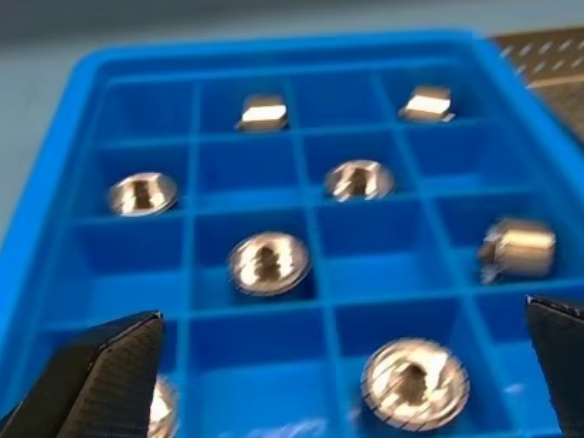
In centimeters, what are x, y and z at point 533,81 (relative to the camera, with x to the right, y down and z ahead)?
(16.4, -9.4, 38.4)

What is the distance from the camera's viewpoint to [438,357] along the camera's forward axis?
202 millimetres

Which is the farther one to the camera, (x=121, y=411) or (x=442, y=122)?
(x=442, y=122)

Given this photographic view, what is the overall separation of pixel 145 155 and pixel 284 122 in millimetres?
75

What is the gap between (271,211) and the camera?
0.810ft

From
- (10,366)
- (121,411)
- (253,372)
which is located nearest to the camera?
(121,411)

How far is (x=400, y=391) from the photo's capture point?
0.195 meters

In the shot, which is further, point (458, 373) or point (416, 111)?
point (416, 111)

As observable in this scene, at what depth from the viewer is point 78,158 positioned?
25.1cm

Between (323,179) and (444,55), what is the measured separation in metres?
0.111

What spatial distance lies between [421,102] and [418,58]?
3.3 cm

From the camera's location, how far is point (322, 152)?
11.20 inches

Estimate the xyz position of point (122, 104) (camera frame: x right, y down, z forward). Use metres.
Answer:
(-0.091, -0.062, 0.303)

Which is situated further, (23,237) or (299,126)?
(299,126)

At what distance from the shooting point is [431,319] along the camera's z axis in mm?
218

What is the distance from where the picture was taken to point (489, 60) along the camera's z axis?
0.309 meters

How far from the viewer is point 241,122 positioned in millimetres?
303

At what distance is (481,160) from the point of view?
0.989 feet

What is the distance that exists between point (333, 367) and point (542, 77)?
0.288 meters

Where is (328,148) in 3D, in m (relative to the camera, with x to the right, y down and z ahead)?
(0.018, -0.035, 0.284)

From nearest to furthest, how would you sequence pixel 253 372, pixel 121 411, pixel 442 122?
pixel 121 411 < pixel 253 372 < pixel 442 122

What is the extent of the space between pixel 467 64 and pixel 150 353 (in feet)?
0.925

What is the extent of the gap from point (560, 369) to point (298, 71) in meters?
0.246
